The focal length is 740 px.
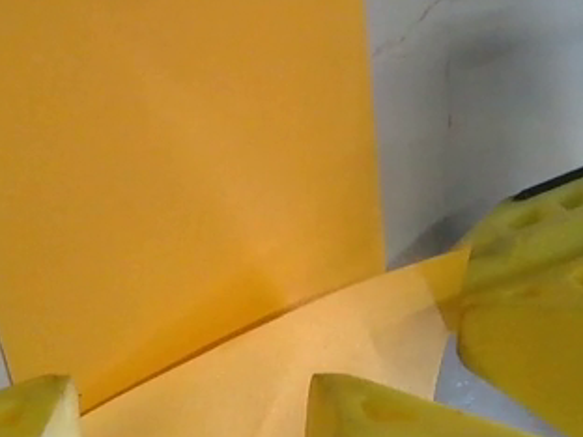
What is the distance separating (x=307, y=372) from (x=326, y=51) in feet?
0.253

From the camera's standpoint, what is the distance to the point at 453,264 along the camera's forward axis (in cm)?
17.8

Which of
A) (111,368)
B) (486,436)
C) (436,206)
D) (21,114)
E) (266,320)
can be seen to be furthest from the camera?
(436,206)

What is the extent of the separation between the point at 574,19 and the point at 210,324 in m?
0.191

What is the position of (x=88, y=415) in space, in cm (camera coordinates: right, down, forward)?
(-3.7, 3.6, 13.3)

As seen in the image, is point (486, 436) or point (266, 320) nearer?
point (486, 436)

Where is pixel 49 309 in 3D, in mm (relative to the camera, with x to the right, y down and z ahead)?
(-41, 15, 121)

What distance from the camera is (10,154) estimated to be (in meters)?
0.108

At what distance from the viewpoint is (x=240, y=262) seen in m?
0.157

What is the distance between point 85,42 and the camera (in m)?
0.114

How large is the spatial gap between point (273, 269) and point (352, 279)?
3.2cm

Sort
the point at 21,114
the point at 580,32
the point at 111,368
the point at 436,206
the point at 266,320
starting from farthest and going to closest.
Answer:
the point at 580,32 > the point at 436,206 > the point at 266,320 > the point at 111,368 > the point at 21,114

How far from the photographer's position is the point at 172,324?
0.145 meters

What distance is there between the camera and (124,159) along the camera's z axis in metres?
0.126

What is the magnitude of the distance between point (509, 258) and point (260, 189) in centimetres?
5.9

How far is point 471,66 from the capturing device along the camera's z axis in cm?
22.0

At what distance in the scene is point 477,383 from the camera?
10.40 inches

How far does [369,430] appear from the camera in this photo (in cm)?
7.9

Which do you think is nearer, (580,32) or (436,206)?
(436,206)

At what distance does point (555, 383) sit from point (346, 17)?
0.086m

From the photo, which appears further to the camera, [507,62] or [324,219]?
[507,62]

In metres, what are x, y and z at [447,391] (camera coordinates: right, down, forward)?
(0.048, 0.054, 0.249)
